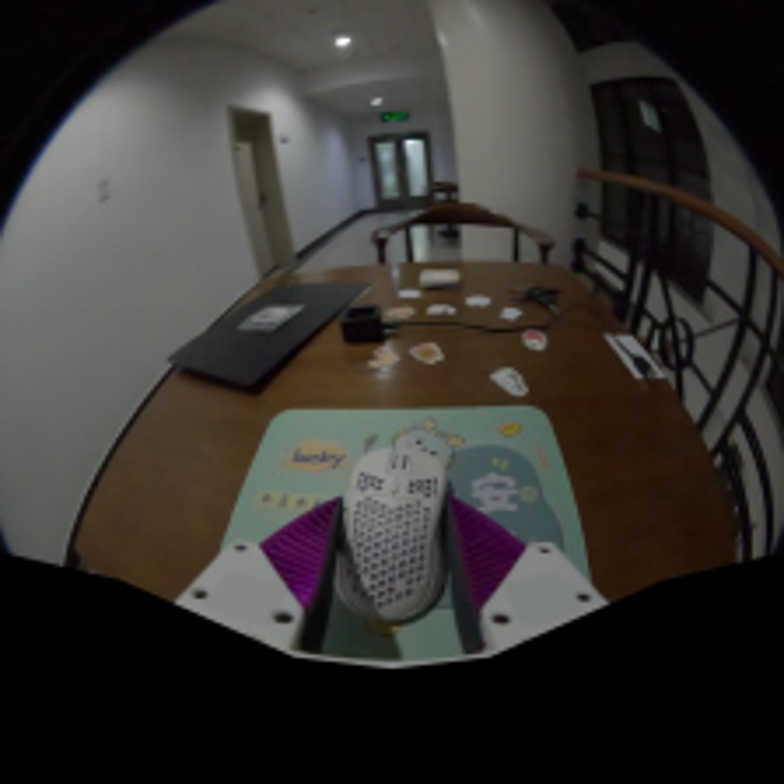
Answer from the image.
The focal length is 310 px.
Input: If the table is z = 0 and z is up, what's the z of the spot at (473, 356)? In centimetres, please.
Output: approximately 0.0 centimetres
